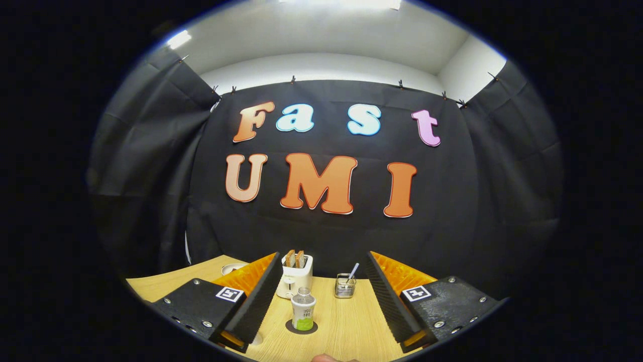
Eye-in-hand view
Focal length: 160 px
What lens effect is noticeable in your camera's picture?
Strong fisheye distortion with dark corners
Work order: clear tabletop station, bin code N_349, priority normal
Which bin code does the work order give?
N_349
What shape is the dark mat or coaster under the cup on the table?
It is round, like a flat disc.
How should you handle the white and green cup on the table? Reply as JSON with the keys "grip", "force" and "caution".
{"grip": "close the jaws on opposite sides of the cup", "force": "gentle", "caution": "keep it upright and avoid crushing it"}
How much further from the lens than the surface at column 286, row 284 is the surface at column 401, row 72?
About 82.4 cm.
